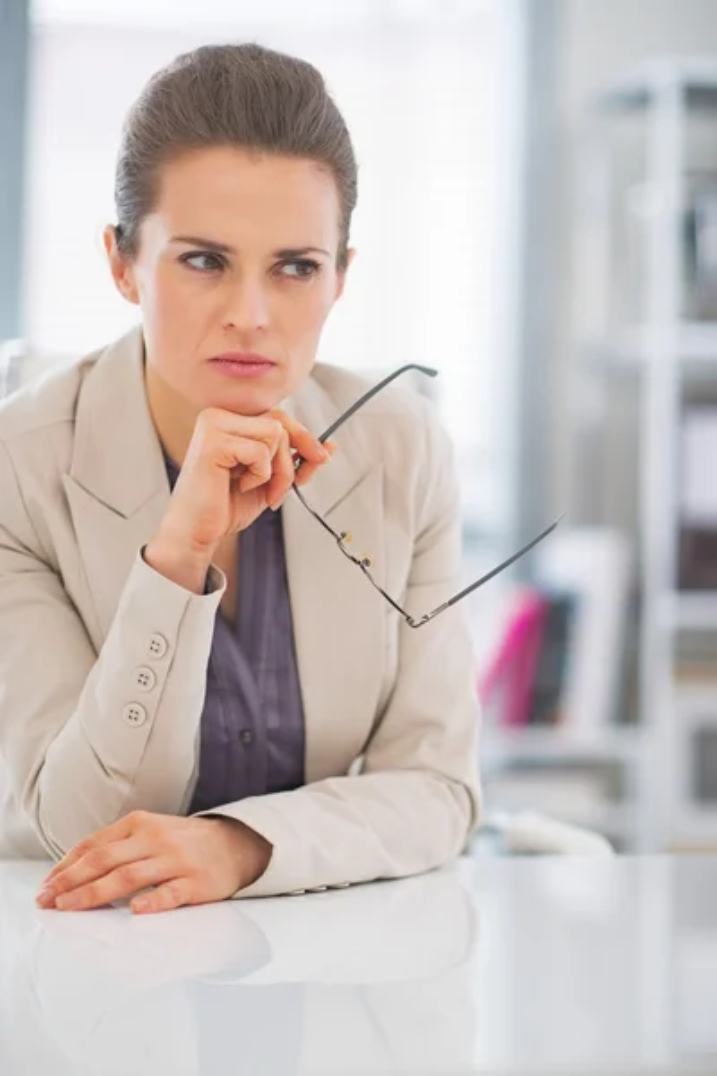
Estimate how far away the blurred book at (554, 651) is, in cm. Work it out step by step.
Edges: (563, 594), (542, 725)
Actual span ≈ 26.4 cm
Span in pixels = sqrt((563 - 542)^2 + (725 - 594)^2) = 133 px
Focal length ≈ 1530 px
Depth = focal length * actual span / span in pixels = 1530 * 26.4 / 133 = 303.7 cm
